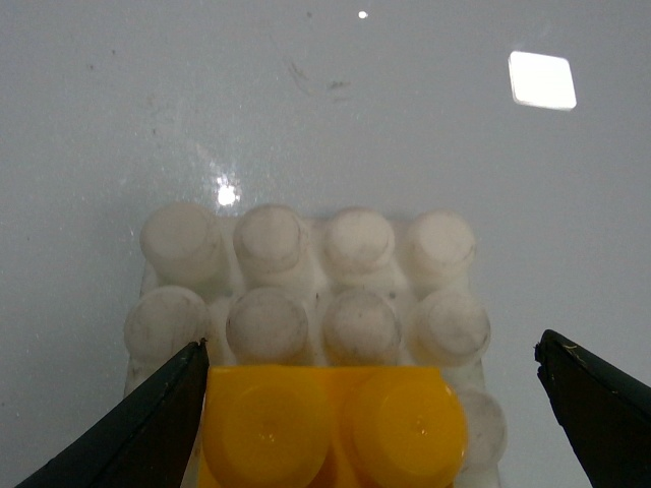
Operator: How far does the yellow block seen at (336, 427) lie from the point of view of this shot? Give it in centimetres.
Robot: 8.9 centimetres from the camera.
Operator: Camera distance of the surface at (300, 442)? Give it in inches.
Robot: Roughly 3.1 inches from the viewpoint.
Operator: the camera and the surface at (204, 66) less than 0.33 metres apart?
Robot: Yes.
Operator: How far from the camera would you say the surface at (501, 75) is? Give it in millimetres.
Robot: Maybe 216 millimetres.
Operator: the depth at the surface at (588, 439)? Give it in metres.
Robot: Looks like 0.083 metres.
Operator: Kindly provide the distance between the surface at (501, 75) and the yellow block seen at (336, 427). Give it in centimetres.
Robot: About 20.6 centimetres.
